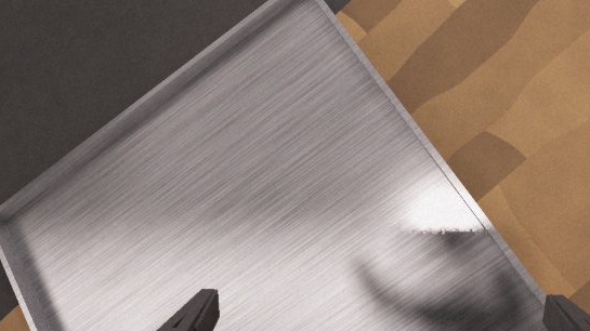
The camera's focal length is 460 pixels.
gripper tip distance to the tray at (282,237)	120 mm
forward gap from the jaw tips along the approach axis to point (354,314)	84 mm
pre-approach fingertip alignment for point (354,314)	7 mm to the left / 59 mm down
